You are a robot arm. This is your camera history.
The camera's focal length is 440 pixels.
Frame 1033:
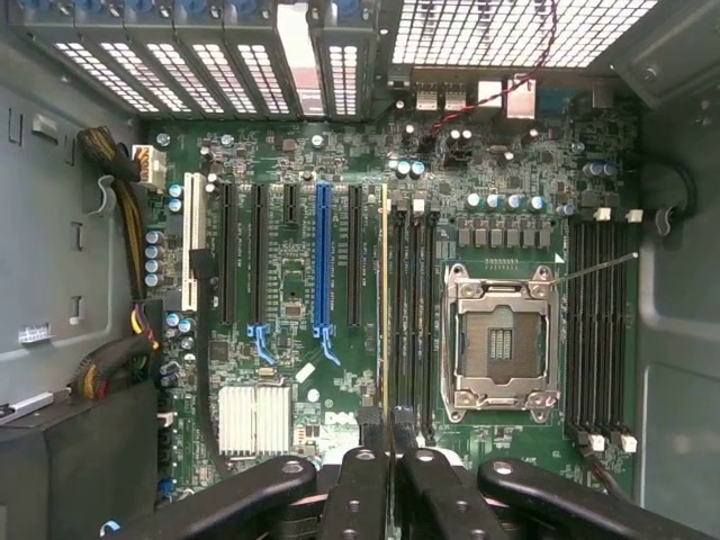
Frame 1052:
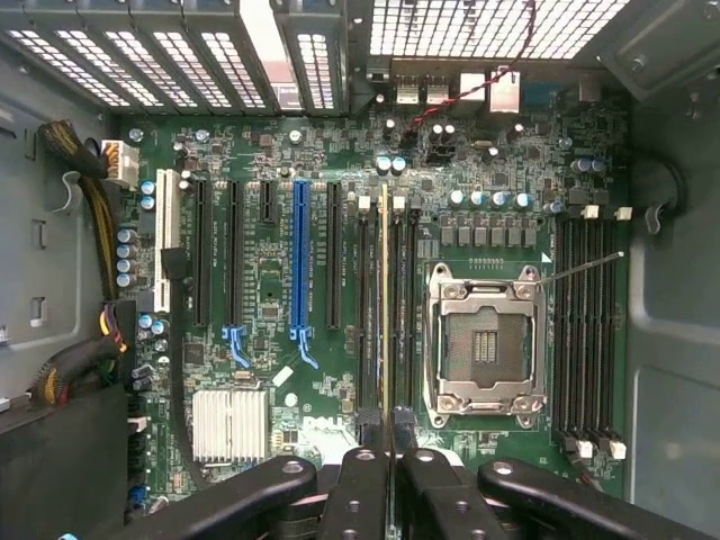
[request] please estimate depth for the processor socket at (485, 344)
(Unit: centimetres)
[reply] approximately 27.7 cm
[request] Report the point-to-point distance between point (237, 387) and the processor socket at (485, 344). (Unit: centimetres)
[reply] approximately 15.7 cm
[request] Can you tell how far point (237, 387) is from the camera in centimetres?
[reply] approximately 27.7 cm
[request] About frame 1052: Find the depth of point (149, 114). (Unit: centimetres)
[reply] approximately 27.8 cm
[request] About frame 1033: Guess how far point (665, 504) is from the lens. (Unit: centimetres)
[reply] approximately 26.8 cm
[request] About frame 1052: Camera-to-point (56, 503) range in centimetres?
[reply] approximately 19.4 cm
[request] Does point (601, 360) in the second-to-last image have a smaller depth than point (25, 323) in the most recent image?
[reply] no
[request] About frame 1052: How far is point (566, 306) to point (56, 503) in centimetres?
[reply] approximately 28.9 cm
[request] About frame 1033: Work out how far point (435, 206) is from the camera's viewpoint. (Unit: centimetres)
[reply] approximately 26.8 cm
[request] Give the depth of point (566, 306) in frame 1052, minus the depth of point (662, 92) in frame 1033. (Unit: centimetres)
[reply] 4.9 cm
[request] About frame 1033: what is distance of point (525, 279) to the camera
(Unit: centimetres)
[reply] approximately 28.8 cm
